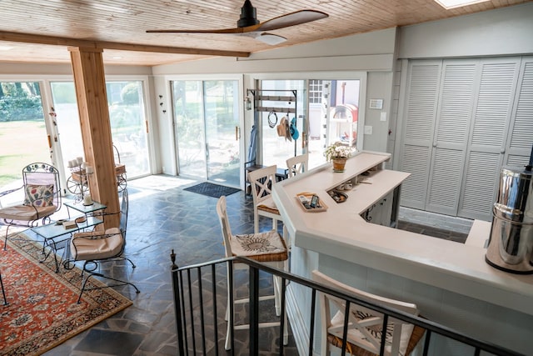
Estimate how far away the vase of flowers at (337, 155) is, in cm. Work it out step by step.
Endpoints: (338, 141), (338, 172)
Physical span: about 32.2 cm
Span in pixels = 172 - 141 = 31 px
Focal length: about 360 px
Distance = focal length * physical span / span in pixels = 360 * 32.2 / 31 = 373.9 cm
